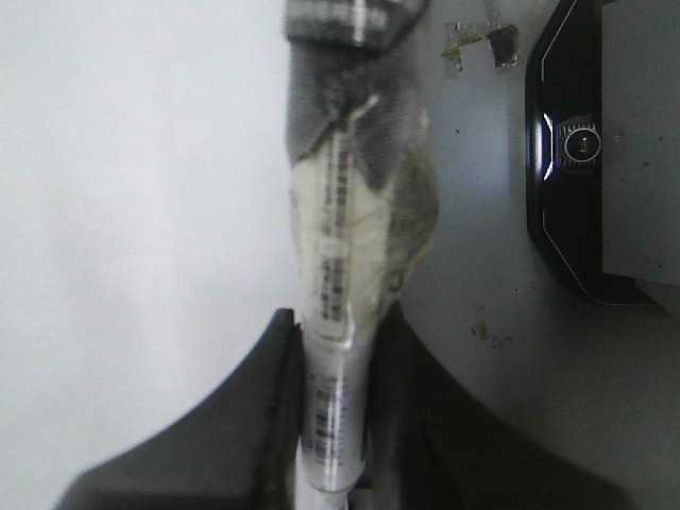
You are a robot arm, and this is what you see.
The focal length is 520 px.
1. The lit lens at x=579, y=149 is how far from the camera?
80.1 cm
2. Of the spot at pixel x=259, y=311 and the spot at pixel x=479, y=196, which is a longer way from the camera?
The spot at pixel x=479, y=196
3. Distance of the spot at pixel x=609, y=91 from the lens?
73.4 cm
4. What distance separates the marker at x=341, y=244 from the camera?
9.1 cm
